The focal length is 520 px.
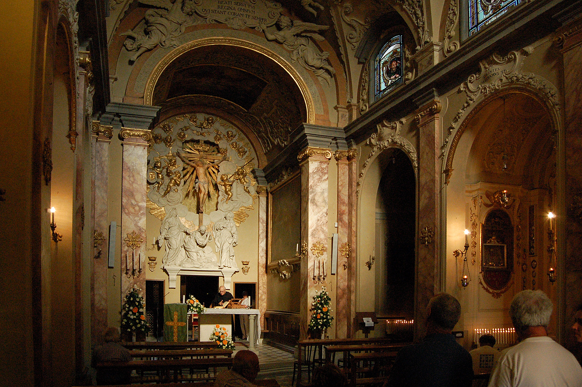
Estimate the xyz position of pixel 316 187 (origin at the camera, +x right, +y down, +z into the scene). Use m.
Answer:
(0.70, -0.16, 14.38)

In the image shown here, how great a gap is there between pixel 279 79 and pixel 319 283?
6.33 meters

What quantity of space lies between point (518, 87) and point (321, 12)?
7.42 metres

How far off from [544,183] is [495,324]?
10.5ft

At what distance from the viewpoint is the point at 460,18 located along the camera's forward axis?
10.2 metres

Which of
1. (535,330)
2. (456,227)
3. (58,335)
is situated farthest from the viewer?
(456,227)

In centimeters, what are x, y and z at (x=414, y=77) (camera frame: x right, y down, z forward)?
(273, -255, 1154)

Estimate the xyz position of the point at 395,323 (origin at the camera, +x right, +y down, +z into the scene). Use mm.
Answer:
(2692, 3345, 13516)

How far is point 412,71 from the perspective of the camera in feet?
38.9

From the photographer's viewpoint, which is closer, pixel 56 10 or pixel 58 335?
pixel 56 10

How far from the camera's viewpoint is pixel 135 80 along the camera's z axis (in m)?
13.7

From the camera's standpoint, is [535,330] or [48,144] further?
[48,144]

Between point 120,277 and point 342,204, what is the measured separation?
607cm

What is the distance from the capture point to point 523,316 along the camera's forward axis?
304 centimetres

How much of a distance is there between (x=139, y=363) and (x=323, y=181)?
28.3 ft

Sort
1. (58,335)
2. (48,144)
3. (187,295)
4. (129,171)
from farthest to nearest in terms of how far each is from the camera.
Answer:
(187,295)
(129,171)
(58,335)
(48,144)

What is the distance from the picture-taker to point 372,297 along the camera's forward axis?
13703 millimetres

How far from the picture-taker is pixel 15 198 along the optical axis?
4.11m

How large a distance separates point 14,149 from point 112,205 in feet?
29.8

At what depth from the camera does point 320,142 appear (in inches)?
572

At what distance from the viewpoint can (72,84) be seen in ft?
21.9

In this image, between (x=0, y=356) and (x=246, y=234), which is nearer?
(x=0, y=356)

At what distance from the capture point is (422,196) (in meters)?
10.8
